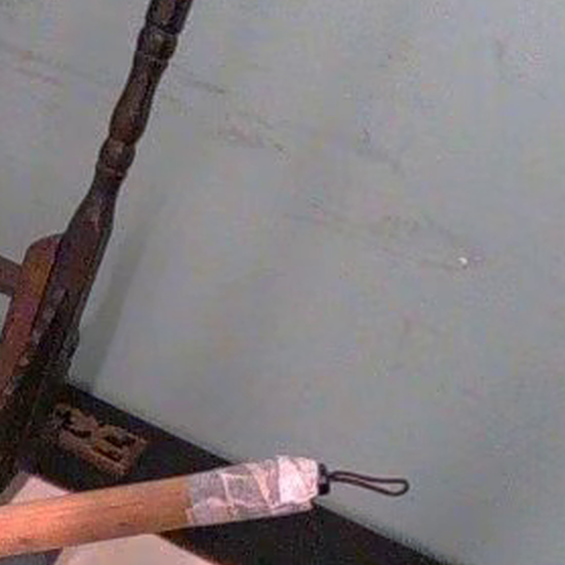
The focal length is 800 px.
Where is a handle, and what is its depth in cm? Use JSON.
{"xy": [277, 486], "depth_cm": 20.0}
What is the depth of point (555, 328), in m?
0.38
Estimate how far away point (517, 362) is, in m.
0.40
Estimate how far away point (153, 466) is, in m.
0.42
